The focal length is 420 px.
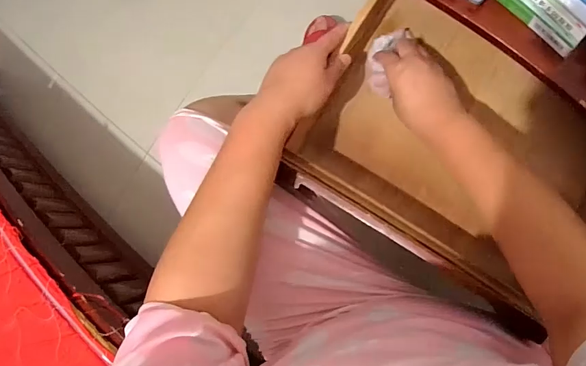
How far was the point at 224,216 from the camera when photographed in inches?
14.39

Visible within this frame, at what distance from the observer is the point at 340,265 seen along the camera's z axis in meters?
0.46

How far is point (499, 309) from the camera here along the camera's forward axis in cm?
40.5

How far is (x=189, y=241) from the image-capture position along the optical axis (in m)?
0.36

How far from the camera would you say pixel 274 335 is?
47.8 cm

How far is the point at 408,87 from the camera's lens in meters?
0.42

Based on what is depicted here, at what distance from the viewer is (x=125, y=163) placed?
955mm

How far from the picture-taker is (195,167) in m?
0.47

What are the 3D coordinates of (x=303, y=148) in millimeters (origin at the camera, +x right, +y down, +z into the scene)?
(13, -43, 518)

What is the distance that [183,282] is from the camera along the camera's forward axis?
0.35 m
